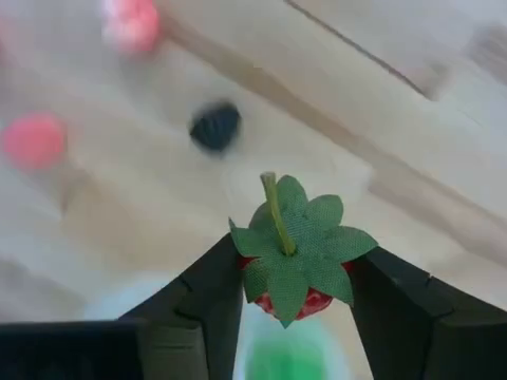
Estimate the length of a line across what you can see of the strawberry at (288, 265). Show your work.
Physical span ≈ 4.3 cm
Endpoints: (261, 306), (336, 196)
Apparent span = √((336 − 261)² + (306 − 196)²) = 133 px
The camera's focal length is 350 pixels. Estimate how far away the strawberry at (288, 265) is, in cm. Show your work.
Depth = focal length × physical span / apparent span = 350 × 4.3 / 133 = 11.3 cm
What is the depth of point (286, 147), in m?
0.204
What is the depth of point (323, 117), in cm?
19.5
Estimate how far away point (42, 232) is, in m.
0.238
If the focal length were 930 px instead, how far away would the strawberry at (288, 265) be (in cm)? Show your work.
Depth = focal length × physical span / apparent span = 930 × 4.3 / 133 = 30.1 cm
